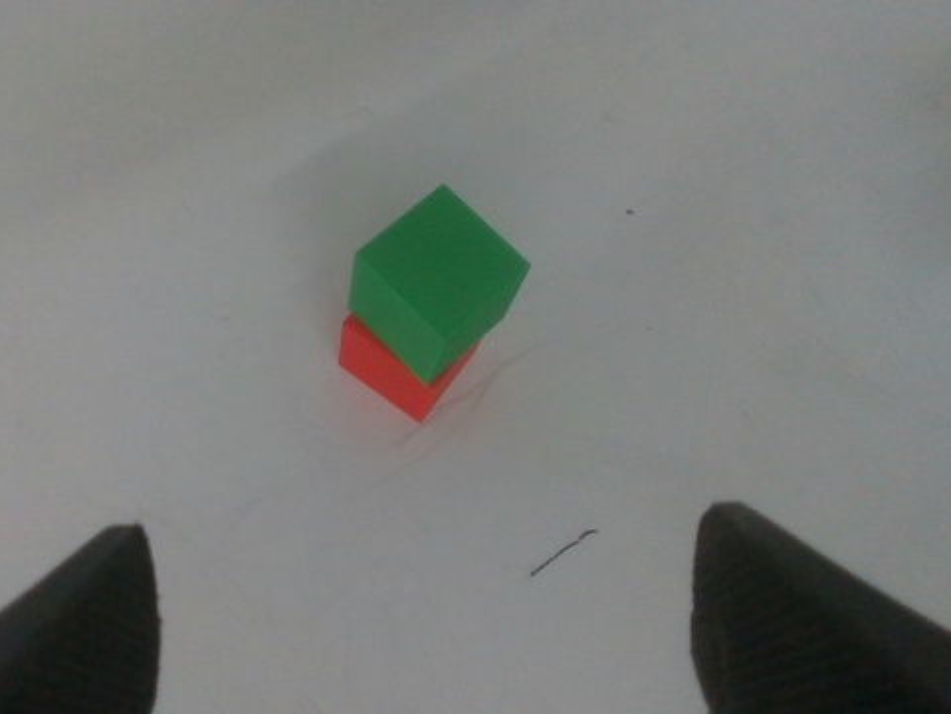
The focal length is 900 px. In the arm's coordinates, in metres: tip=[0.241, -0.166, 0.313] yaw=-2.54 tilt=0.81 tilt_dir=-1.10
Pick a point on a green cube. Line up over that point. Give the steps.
Green cube: at (436, 270)
Where the gripper would land: below the image
Offset right in the image ≈ 0.033 m
Offset up in the image ≈ 0.152 m
Image right, in the arm's axes = (cos(yaw), sin(yaw)) = (cos(-2.54), sin(-2.54)) = (-0.824, -0.566)
Image up, in the arm's axes = (-sin(yaw), cos(yaw)) = (0.566, -0.824)
Move = offset right · image right + offset up · image up = 0.033 · (-0.824, -0.566) + 0.152 · (0.566, -0.824) = (0.059, -0.144) m
Target = tip + move = (0.241, -0.166) + (0.059, -0.144) = (0.300, -0.310) m
Length of the move = √(0.059² + (-0.144)²) = 0.156 m
Already lined up (within 0.02 m)? 0.156 ≥ 0.02, so no
